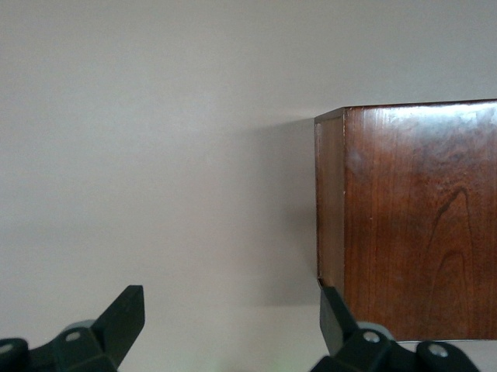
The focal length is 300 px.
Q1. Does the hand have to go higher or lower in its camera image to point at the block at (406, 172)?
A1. up

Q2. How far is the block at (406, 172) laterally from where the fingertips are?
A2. right 21.7 centimeters

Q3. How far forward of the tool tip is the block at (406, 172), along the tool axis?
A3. approx. 24.1 centimeters

